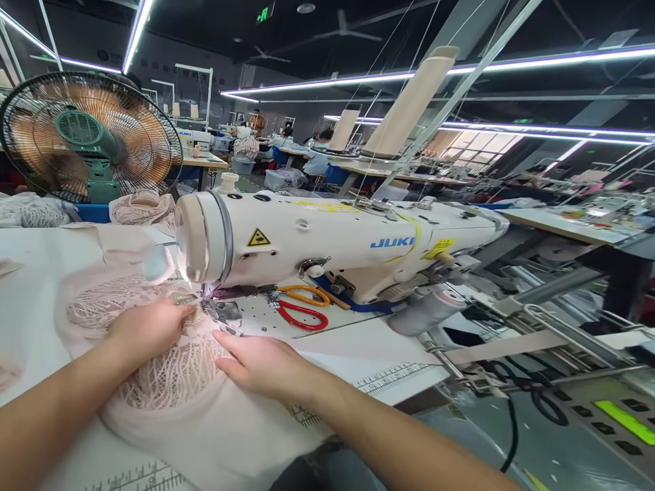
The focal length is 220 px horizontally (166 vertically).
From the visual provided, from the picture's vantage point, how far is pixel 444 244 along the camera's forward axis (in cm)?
36.3

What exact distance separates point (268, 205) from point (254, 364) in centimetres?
20.9

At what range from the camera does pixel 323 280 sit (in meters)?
0.46

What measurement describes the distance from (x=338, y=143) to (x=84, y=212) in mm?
708

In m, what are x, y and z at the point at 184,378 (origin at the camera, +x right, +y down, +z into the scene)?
(-0.145, 0.193, 0.194)

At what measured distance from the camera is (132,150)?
0.51 metres

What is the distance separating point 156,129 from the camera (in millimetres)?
569

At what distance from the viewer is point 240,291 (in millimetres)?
213

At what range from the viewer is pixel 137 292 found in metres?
0.24

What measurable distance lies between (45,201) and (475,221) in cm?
88.1

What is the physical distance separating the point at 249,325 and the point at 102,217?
60.8 cm

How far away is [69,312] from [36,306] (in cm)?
6.3

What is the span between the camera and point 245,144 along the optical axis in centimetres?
367.7

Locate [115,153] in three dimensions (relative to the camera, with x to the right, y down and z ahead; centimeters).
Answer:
(-59.0, -36.8, 44.6)

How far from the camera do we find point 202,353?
0.23 metres

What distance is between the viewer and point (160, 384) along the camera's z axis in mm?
177

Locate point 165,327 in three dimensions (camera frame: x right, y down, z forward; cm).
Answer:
(-16.8, 12.2, 19.0)

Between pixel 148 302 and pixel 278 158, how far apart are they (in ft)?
13.45
